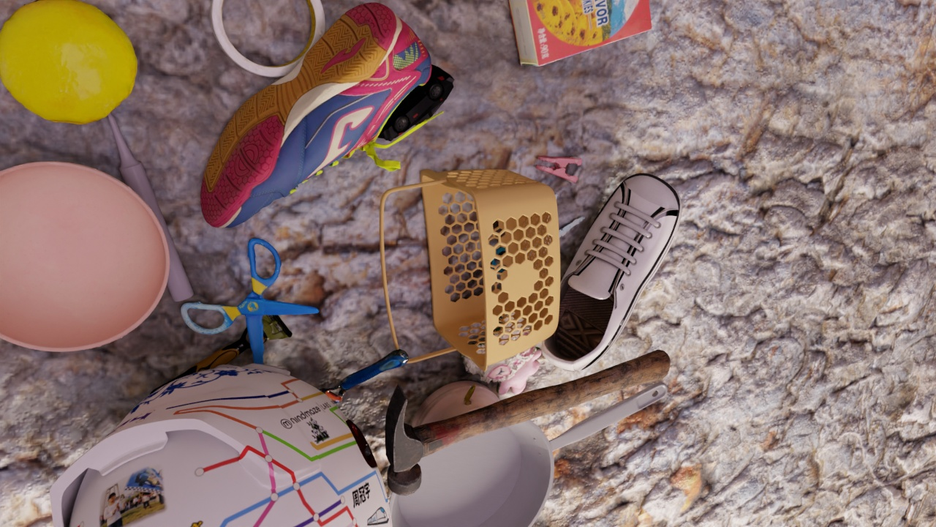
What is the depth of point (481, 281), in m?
0.604
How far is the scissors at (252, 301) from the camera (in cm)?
63.6
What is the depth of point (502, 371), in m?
0.767
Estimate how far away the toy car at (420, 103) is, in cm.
64.0
